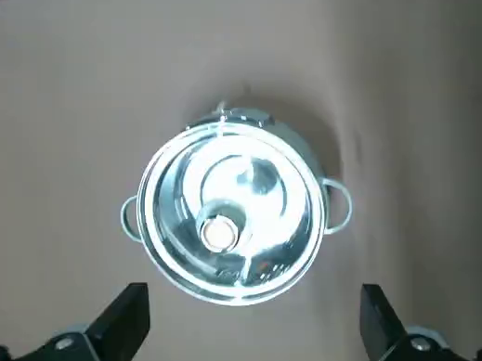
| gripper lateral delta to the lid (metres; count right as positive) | -0.05 |
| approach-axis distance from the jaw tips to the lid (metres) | 0.26 |
